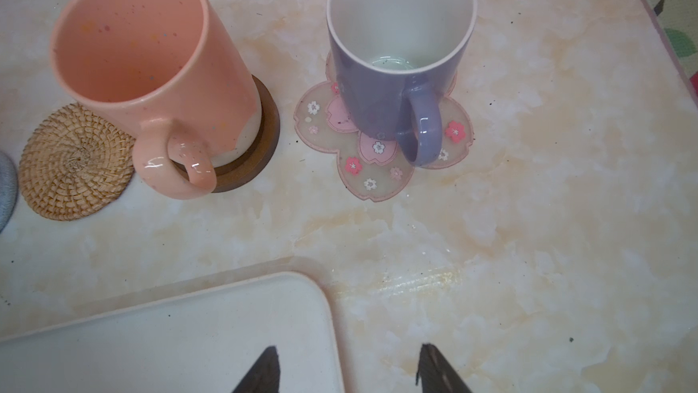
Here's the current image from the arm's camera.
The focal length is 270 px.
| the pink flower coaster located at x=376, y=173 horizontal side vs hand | Right |
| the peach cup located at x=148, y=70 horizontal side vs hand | Left |
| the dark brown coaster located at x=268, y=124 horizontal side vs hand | Left |
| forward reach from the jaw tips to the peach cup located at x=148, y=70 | 16cm |
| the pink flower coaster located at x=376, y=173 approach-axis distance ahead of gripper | 15cm |
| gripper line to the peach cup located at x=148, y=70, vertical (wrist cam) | 9cm up |
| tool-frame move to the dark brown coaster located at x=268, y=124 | 7cm left, 5cm up, 18cm forward |
